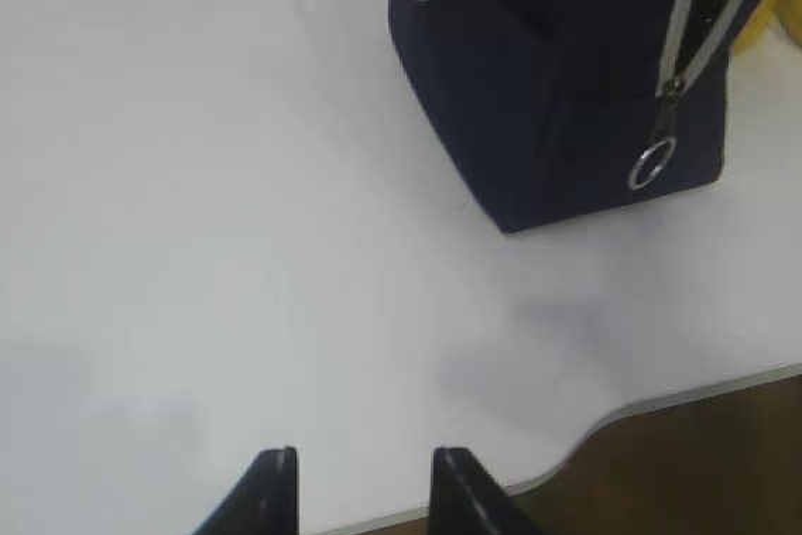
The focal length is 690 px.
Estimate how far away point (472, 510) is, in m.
0.093
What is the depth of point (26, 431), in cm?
33.1
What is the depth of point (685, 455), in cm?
96.7
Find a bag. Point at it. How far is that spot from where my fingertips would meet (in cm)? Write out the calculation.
Where the fingertips would meet: pixel (366, 521), depth ≈ 12.0 cm
Bag: pixel (568, 106), depth ≈ 32.6 cm
Ahead = object depth - fingertip depth = 32.6 - 12.0 = 20.6 cm
Right of the fingertips ≈ 9.9 cm
Down from the fingertips ≈ -13.3 cm
Total distance = √(ahead² + right² + down²) = √(20.6² + 9.9² + (-13.3)²) = 26.4 cm
